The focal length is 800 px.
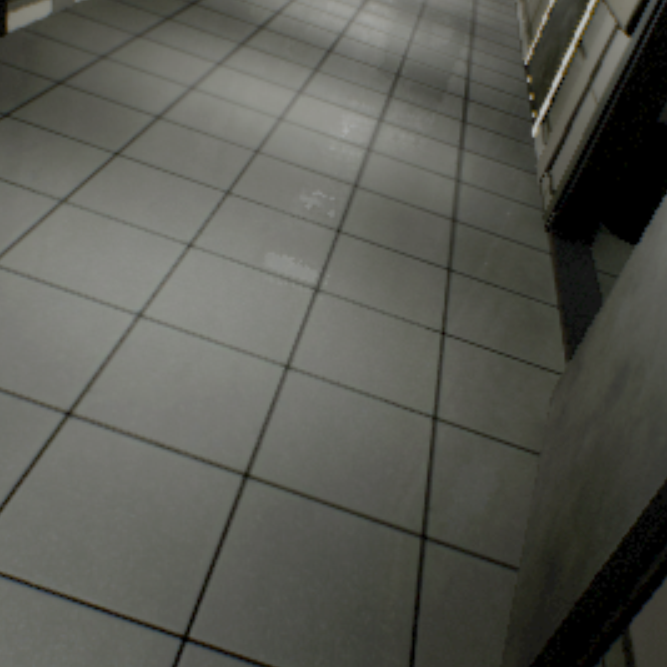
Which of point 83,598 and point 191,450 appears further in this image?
point 191,450

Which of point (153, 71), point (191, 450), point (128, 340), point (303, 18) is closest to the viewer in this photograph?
point (191, 450)

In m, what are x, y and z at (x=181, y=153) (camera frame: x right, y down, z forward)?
(-0.69, -0.82, 3.55)

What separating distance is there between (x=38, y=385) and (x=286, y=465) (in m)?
0.71

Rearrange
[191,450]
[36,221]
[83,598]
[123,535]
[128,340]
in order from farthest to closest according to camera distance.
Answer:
[36,221], [128,340], [191,450], [123,535], [83,598]

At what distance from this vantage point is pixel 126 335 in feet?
8.09

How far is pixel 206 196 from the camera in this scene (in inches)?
130

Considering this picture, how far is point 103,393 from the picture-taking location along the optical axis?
2246 mm

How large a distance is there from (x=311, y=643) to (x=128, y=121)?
8.66 ft

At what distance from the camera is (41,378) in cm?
222

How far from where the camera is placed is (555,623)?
1.61 meters

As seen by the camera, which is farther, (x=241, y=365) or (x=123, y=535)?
(x=241, y=365)

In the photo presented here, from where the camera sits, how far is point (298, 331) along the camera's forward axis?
2.74 metres

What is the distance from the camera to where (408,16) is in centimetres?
696

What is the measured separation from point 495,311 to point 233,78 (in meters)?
2.22

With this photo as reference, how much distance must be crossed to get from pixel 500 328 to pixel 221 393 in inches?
49.8

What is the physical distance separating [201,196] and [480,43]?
4532mm

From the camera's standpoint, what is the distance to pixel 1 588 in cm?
172

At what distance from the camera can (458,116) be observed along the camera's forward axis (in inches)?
201

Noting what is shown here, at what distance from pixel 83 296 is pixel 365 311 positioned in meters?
1.01

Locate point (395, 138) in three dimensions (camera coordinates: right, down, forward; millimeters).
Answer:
(351, -1115, 4465)

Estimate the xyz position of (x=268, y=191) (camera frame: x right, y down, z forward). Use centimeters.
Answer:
(-29, -64, 350)

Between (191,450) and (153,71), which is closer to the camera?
(191,450)
